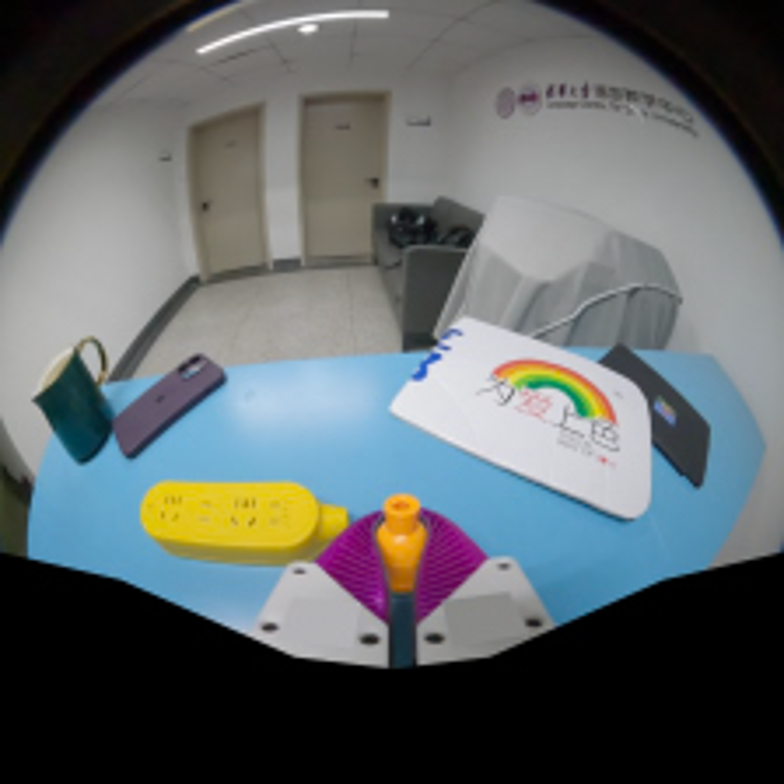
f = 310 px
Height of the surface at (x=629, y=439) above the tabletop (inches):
0.6
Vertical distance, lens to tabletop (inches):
8.7
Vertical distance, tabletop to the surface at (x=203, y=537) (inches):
1.3
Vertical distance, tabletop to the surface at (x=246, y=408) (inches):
0.0
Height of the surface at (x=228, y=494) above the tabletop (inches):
1.2
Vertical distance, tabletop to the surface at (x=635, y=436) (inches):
0.7
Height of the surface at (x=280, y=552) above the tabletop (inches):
1.0
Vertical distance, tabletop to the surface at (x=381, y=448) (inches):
0.0
